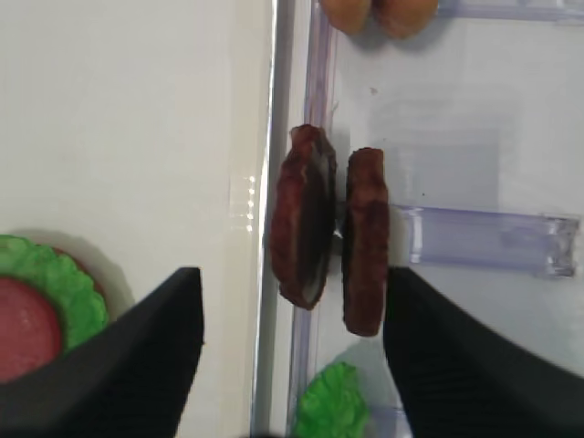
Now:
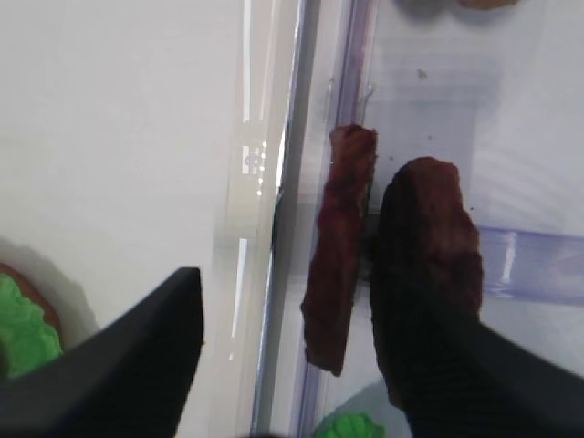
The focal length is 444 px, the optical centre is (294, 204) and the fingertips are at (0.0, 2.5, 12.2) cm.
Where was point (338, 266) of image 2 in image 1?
[288, 213]
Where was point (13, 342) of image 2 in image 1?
[70, 306]
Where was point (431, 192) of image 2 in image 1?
[358, 166]
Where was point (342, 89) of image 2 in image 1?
[312, 105]
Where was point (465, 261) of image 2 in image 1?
[375, 206]
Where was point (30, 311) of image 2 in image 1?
[83, 281]
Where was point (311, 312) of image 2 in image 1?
[274, 248]
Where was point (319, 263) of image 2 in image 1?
[277, 214]
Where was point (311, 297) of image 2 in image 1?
[272, 237]
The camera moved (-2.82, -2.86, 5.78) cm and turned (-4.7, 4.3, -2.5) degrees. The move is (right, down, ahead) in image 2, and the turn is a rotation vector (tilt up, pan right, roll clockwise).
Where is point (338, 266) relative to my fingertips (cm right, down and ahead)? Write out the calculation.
Match in image 1: (288, 213)
Lens distortion: small
Without the rotation = (288, 213) rotated by (4.7, -4.3, 2.5) degrees = (255, 175)
Disparity in y = 175 - 266 = -91 px
Pixels from centre = 175 - 204 = -29 px
Depth = (focal length * move down - pixels from centre * move ahead) / disparity = (444 * (-2.86) - (-29) * 5.78) / (-91) = (-1269.84 - (-167.62)) / (-91) = -1102.22 / (-91) = 12.1 cm
Right of the camera = (x - centre x) * depth / focal length = (338 - 294) * 12.1 / 444 = 1.2 cm
Down from the camera = (y - centre y) * depth / focal length = (266 - 204) * 12.1 / 444 = 1.7 cm
From the fingertips = (right, down, depth) - fingertips = (1.2, 1.7, 12.1) - (0.0, 2.5, 12.2) = (1.2, -0.8, -0.1) cm
Between the fingers? yes
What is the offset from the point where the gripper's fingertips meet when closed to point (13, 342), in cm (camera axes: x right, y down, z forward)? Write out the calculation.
Match in image 1: (70, 306)
Lens distortion: small
Without the rotation = (70, 306) rotated by (4.7, -4.3, 2.5) degrees = (27, 261)
Disparity in y = 261 - 342 = -81 px
Pixels from centre = 261 - 204 = 57 px
Depth = (focal length * move down - pixels from centre * move ahead) / disparity = (444 * (-2.86) - 57 * 5.78) / (-81) = (-1269.84 - 329.46) / (-81) = -1599.3 / (-81) = 19.7 cm
Right of the camera = (x - centre x) * depth / focal length = (13 - 294) * 19.7 / 444 = -12.5 cm
Down from the camera = (y - centre y) * depth / focal length = (342 - 204) * 19.7 / 444 = 6.1 cm
From the fingertips = (right, down, depth) - fingertips = (-12.5, 6.1, 19.7) - (0.0, 2.5, 12.2) = (-12.5, 3.6, 7.5) cm
Between the fingers? no
